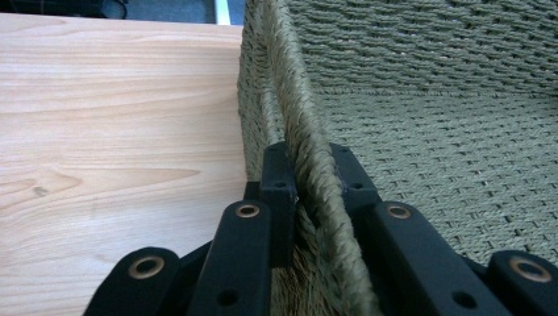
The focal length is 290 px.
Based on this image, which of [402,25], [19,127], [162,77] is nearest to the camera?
[19,127]

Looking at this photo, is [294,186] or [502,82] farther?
[502,82]

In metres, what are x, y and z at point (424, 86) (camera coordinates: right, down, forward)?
(0.141, -0.070, 0.275)

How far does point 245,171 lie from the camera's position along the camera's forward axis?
201 mm

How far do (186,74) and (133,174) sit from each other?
0.111 m

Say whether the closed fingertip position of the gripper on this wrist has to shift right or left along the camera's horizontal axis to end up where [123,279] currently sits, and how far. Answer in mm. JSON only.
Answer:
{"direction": "left", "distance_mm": 40}

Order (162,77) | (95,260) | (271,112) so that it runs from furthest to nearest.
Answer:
(162,77) → (95,260) → (271,112)

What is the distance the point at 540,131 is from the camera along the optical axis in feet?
0.910

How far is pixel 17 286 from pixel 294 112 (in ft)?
0.528

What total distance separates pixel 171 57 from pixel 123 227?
0.558ft

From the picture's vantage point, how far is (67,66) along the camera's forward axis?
239 mm

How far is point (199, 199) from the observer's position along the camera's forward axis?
0.599 feet

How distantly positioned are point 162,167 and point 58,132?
3.12 inches

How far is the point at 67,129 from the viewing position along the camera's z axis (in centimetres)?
20.0

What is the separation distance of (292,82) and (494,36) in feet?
0.826

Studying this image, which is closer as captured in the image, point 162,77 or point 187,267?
point 187,267

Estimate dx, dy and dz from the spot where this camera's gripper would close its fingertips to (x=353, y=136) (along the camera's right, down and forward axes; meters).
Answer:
(0.050, -0.025, 0.116)

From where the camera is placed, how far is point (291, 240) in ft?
0.266

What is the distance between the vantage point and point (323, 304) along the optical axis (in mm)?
69

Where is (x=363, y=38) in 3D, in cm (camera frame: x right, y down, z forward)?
(6.8, -9.6, 23.0)

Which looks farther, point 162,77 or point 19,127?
point 162,77

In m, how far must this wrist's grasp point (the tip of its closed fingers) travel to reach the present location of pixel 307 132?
0.034

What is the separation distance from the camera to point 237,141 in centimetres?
21.7

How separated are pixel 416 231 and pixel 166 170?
166 mm

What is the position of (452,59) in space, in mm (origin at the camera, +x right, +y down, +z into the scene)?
(157, -89, 257)

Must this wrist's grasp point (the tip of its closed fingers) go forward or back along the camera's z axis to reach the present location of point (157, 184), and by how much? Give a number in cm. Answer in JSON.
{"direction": "forward", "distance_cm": 7.1}

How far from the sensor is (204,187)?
0.618 ft
